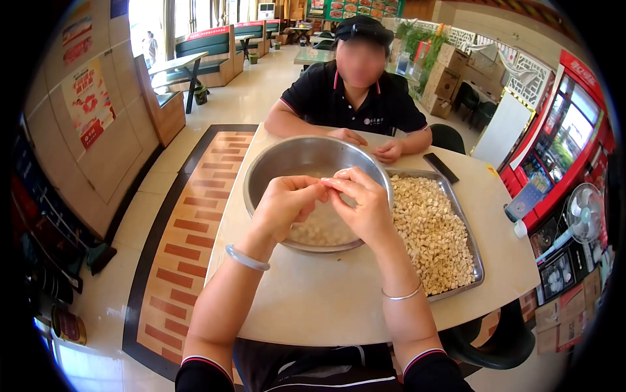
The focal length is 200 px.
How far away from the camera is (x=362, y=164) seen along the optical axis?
434 millimetres

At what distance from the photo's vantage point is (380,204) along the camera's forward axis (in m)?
0.25

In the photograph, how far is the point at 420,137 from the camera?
0.63m

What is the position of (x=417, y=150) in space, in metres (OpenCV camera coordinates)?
(0.369, -0.170, 0.643)

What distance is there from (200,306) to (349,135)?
0.54 meters

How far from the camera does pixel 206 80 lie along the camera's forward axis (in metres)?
2.18

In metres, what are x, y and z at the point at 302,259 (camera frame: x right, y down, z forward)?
(-0.028, 0.128, 0.406)

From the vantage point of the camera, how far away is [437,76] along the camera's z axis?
7.350 feet

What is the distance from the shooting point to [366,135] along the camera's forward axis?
0.65 metres

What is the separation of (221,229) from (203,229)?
3.004 feet

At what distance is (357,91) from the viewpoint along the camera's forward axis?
622 mm

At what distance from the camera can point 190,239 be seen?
109.0cm

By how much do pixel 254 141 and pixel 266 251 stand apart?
473 millimetres

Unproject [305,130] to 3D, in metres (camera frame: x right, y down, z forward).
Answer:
(-0.031, -0.209, 0.592)

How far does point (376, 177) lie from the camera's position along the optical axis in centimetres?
43.2

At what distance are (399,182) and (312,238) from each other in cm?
29.7

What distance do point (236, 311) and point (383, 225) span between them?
250 mm
